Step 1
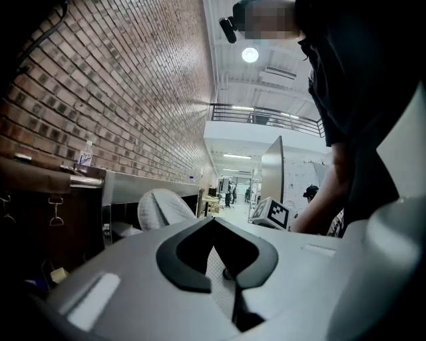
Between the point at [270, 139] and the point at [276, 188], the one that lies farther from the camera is the point at [270, 139].
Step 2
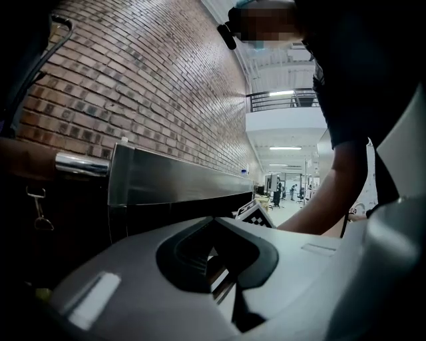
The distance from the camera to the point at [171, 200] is 0.16 metres.
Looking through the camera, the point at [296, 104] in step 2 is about 2.12 metres away.
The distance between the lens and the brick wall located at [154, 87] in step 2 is 0.51 metres.
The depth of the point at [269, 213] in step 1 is 0.18 metres.
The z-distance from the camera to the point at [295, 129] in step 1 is 2.64 metres.
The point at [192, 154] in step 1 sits 2.19 metres from the camera.
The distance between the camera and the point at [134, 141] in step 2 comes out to 0.47 metres.
